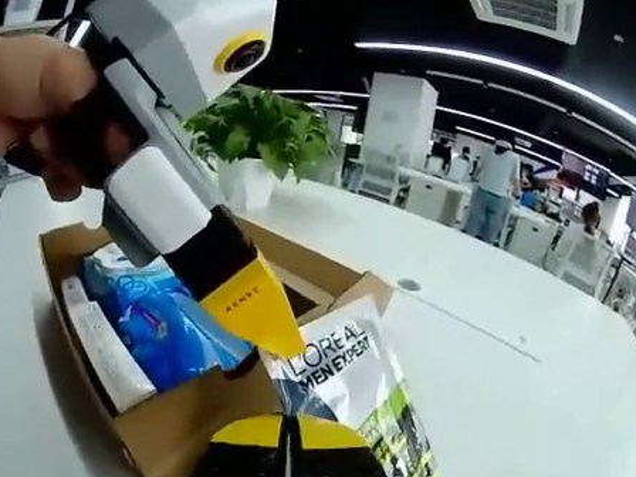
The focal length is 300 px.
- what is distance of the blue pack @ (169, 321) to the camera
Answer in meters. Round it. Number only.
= 0.20
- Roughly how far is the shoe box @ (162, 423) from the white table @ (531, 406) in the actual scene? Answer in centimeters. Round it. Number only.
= 36
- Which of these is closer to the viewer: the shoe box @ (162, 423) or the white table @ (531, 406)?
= shoe box
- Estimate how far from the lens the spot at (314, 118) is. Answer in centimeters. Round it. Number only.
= 69
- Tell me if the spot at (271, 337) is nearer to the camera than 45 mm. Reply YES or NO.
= NO
